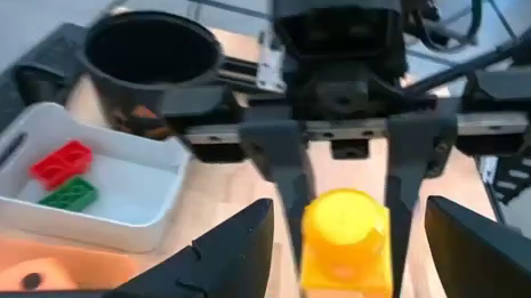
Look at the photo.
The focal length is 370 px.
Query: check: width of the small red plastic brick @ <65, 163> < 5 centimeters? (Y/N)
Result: Y
